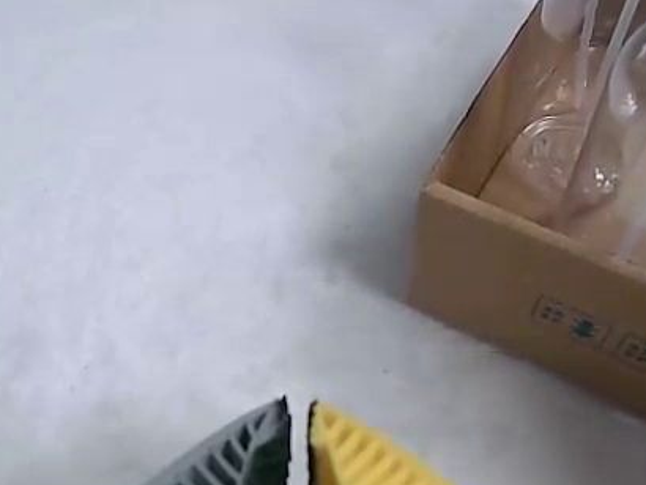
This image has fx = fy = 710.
Between the surface at (158, 59) and the surface at (8, 403), which is nearer the lens?
Options: the surface at (158, 59) | the surface at (8, 403)
the surface at (8, 403)
Determine whether the surface at (24, 281) is positioned at a distance of less than 0.2 metres from the camera.
Options: Yes | No
No
How far is the surface at (278, 145) located from the surface at (24, 281)?
Options: 0.12 metres | 0.74 metres | 0.22 metres | 0.40 metres
0.12 metres
Out of the surface at (109, 85) and the surface at (74, 271), which one is the farther away?
Options: the surface at (109, 85) | the surface at (74, 271)
the surface at (109, 85)
How far is the surface at (430, 147) to the surface at (109, 85)?
Options: 0.15 metres | 0.08 metres | 0.30 metres | 0.60 metres
0.15 metres
quick q: the surface at (430, 147) under 0.19 metres from the cam?
Options: Yes | No
No
Distance from the surface at (74, 271) to the surface at (8, 403)?
Options: 0.10 metres | 0.06 metres
0.06 metres
Estimate how far from the lens the surface at (278, 145) is.
Options: 0.13 metres | 0.31 metres | 0.20 metres
0.31 metres
